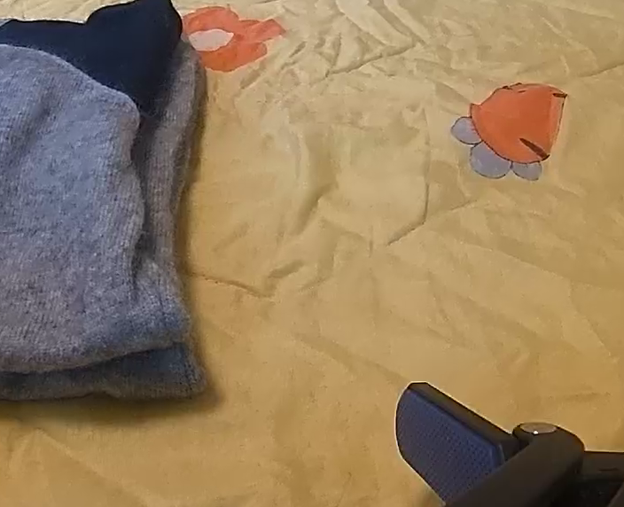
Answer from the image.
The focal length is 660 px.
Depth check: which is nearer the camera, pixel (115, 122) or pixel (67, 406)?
pixel (67, 406)
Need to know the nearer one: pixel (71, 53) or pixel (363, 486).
pixel (363, 486)
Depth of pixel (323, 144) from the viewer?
~30.0 centimeters
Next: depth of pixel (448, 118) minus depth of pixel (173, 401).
~12.3 centimeters
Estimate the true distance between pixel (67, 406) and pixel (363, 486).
~9.2 centimeters
